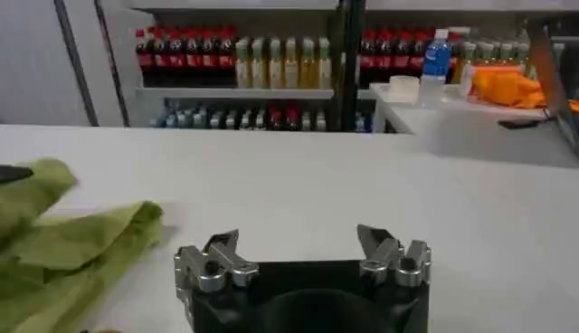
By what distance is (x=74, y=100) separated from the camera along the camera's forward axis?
1.957m

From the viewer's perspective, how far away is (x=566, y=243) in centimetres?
33.9

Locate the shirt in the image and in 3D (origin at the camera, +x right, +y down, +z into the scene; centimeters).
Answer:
(62,243), at (-23.8, 7.6, 30.3)

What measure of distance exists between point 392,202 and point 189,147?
1.260 ft

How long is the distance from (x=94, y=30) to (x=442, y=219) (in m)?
2.177

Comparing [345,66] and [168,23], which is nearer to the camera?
[345,66]

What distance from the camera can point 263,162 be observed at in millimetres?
518

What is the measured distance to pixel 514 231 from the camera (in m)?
0.358

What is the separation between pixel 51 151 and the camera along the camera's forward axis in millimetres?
548

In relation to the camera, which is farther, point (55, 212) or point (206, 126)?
point (206, 126)

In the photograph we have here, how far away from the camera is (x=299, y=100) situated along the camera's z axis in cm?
146.2

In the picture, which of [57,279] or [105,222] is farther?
[105,222]

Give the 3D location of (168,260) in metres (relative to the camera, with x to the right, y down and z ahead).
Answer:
(-0.130, 0.094, 0.311)

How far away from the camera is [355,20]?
107.8cm

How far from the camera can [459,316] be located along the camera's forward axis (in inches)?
10.07

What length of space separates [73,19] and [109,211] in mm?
2013

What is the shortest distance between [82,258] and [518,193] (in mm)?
570

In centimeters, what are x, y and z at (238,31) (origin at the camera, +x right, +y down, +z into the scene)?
(-27.1, -71.2, 149.9)
